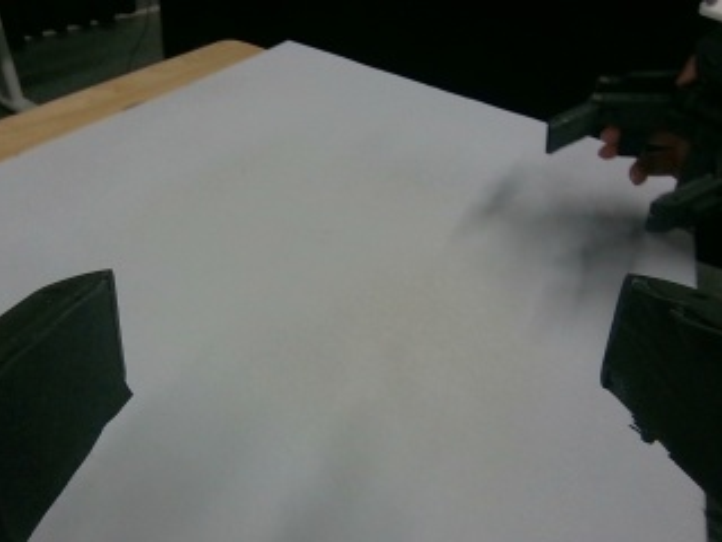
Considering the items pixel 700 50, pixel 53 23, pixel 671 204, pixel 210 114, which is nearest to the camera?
pixel 671 204

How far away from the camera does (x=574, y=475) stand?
0.255 m

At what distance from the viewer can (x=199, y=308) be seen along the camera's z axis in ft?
0.946

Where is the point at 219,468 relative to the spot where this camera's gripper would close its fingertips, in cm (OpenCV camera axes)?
(-6.4, 8.4, 10.7)

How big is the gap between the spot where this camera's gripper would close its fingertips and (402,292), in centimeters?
21.8

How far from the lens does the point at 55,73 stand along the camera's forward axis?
1765 millimetres

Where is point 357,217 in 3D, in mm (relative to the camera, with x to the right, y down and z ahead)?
(-3, -41, 384)

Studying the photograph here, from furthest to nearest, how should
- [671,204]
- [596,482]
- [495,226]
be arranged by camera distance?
1. [495,226]
2. [671,204]
3. [596,482]

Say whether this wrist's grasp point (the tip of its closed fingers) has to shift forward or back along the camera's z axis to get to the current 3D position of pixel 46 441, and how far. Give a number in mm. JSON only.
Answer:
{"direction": "back", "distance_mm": 49}

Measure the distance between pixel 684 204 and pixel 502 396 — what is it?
150 millimetres

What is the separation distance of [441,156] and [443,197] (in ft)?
0.227

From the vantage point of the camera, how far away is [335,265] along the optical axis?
0.339 meters

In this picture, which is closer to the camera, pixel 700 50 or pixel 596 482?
pixel 596 482

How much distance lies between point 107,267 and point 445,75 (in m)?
0.877

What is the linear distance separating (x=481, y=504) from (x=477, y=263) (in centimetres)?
17.8

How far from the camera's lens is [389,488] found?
231mm

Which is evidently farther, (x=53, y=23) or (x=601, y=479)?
(x=53, y=23)

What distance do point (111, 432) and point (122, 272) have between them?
0.368 feet

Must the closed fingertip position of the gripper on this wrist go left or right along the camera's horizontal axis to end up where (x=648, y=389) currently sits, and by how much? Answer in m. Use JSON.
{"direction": "right", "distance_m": 0.047}

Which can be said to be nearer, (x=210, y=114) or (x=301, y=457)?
(x=301, y=457)

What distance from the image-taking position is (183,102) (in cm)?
47.6

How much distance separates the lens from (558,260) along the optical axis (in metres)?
0.386

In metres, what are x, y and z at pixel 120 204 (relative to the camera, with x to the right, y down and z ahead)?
(-0.177, -0.049, 0.346)

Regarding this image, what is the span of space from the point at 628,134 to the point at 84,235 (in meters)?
0.392

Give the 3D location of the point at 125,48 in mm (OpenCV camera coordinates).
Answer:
(-1018, -962, 2022)

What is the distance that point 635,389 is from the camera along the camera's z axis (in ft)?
0.281

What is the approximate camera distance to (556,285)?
0.363 metres
